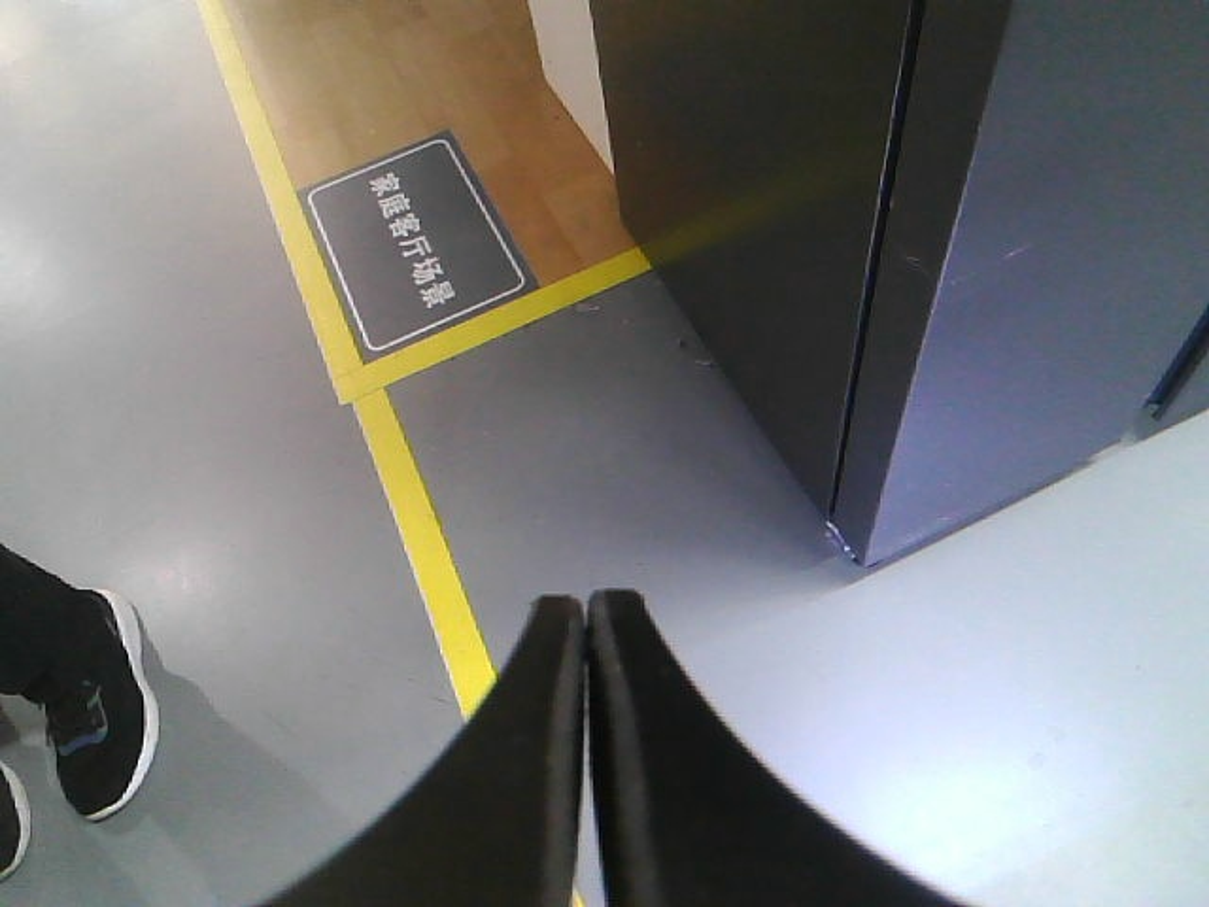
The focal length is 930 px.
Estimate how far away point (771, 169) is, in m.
0.821
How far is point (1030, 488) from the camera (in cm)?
109.3
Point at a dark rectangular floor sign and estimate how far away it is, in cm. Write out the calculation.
Pixel: (416, 240)
Opposite edges: (336, 276), (494, 209)
Apparent size = √((494 - 336)² + (276 - 209)²) = 172 px
Real size ≈ 28.1 cm
Distance from the camera = focal length × real size / apparent size = 930 × 28.1 / 172 = 151.9 cm
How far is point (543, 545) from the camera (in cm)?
121.2
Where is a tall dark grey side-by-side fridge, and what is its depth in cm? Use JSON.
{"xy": [985, 244], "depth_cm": 65.2}
